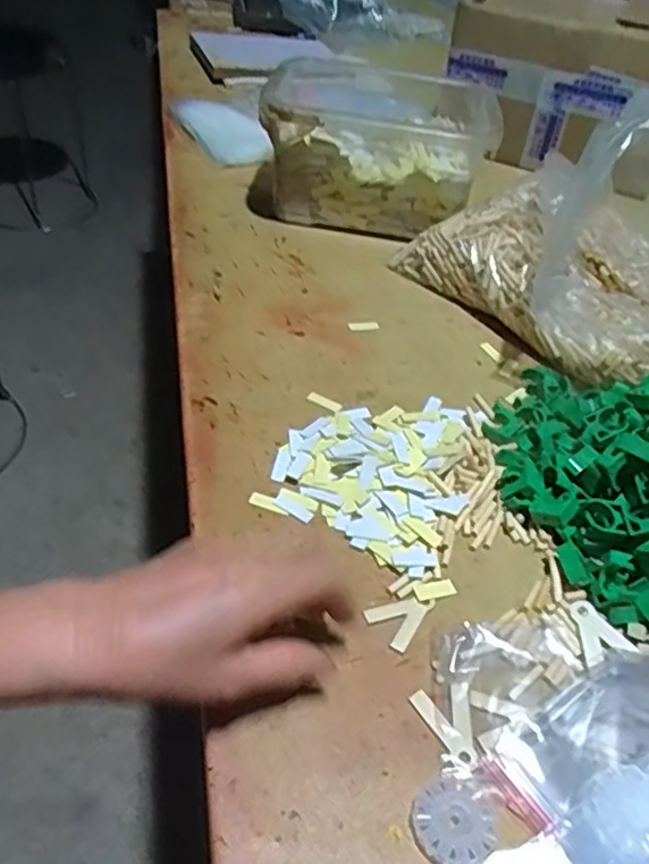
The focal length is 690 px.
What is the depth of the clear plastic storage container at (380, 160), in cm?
75.0
